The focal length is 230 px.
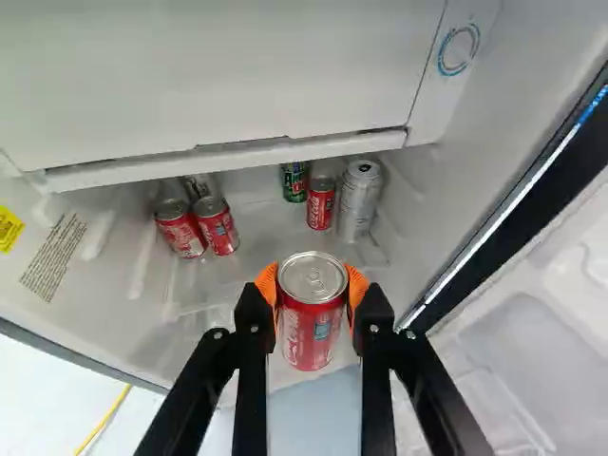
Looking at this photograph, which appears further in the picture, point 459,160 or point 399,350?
point 459,160

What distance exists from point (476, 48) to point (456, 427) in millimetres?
275

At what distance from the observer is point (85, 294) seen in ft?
0.706

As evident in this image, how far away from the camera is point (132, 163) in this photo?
0.193 m

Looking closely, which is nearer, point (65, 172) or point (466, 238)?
point (65, 172)

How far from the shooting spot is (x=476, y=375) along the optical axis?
22.4 centimetres

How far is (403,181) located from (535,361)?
0.811ft

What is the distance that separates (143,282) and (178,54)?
0.290 meters

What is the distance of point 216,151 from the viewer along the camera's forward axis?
210 mm

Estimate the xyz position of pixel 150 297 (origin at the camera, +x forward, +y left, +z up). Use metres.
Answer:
(0.327, 0.237, -0.085)

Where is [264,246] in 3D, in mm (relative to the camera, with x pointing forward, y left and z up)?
(476, 103, -15)

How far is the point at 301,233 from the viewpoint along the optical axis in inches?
19.92

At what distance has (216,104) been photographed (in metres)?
0.167

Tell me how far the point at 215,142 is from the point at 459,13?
0.711 ft

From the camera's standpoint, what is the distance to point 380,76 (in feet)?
0.617

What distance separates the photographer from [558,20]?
140mm

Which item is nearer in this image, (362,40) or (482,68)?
(362,40)

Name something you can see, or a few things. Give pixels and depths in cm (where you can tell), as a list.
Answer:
- smaller red can [321, 203]: 43.3 cm
- silver can [359, 201]: 38.1 cm
- green can [294, 182]: 49.6 cm
- white compartment panel [218, 76]: 15.5 cm
- red drink can [310, 334]
